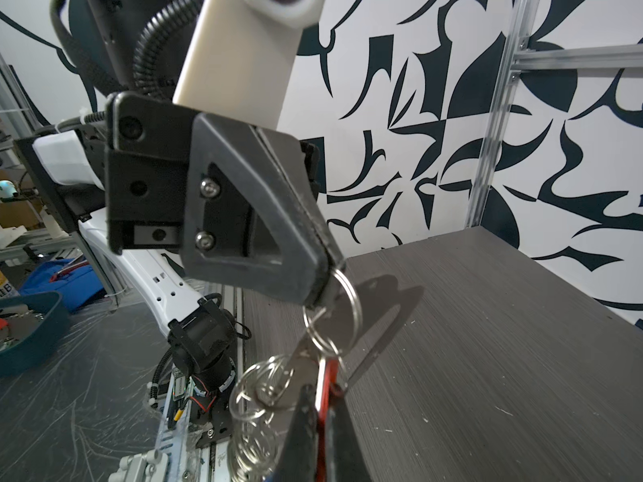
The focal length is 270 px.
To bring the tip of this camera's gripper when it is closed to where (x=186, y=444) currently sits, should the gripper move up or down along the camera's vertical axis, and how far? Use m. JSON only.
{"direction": "down", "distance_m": 0.221}

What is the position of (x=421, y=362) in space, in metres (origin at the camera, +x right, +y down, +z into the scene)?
(0.173, 0.199, 0.469)

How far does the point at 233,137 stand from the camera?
10.0 centimetres

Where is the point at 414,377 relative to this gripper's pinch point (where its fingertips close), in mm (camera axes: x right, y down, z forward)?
(157, 162, 355)

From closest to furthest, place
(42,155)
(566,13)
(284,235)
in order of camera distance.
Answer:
(284,235)
(42,155)
(566,13)

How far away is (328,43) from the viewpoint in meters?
0.554

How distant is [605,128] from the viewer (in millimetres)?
529

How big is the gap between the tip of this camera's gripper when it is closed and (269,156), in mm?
84

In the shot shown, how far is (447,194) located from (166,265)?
75.7 cm

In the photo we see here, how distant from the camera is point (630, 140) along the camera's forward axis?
19.64 inches

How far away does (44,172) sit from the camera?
35.2cm

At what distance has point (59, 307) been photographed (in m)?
0.558

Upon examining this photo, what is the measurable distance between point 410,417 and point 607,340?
1.300 feet

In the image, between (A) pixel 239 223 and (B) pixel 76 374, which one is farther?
(B) pixel 76 374

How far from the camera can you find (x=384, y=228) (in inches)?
32.12

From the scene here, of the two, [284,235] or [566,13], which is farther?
[566,13]

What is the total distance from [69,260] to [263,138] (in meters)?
0.978

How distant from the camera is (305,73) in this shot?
0.568 m

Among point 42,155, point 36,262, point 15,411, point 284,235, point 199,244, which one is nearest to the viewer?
point 284,235

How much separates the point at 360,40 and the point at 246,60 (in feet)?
1.844

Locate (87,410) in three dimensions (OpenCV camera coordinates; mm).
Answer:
(-383, 259, 433)

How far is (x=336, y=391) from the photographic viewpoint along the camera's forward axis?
0.083 m

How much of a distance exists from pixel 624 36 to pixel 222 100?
2.404 feet

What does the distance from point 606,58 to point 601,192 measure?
0.228 meters

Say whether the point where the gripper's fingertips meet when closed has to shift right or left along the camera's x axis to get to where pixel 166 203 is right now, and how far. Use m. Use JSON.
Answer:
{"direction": "left", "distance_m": 0.067}

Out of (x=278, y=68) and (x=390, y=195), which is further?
(x=390, y=195)

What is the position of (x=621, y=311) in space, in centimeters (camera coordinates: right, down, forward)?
(60.3, 13.3, 54.8)
